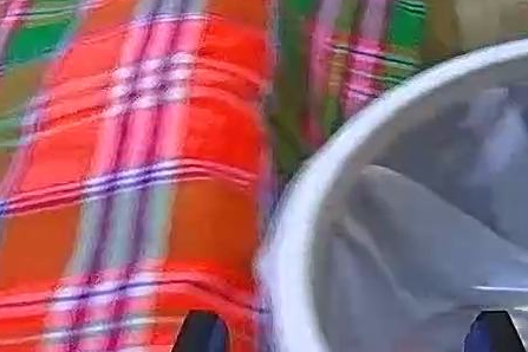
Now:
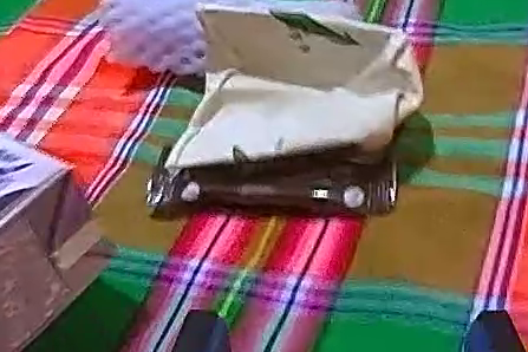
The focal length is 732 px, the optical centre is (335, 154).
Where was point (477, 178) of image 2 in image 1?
[8, 140]
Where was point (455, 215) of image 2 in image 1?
out of view
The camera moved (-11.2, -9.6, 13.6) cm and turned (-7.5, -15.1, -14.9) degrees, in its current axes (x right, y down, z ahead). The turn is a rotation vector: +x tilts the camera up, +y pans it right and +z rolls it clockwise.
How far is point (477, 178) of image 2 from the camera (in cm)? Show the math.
In image 1: (8, 140)
Lens distortion: too large to triangulate
Depth ≈ 25.1 cm
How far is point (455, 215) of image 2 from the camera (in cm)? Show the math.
In image 1: out of view, so can't triangulate
Depth ≈ 24.2 cm
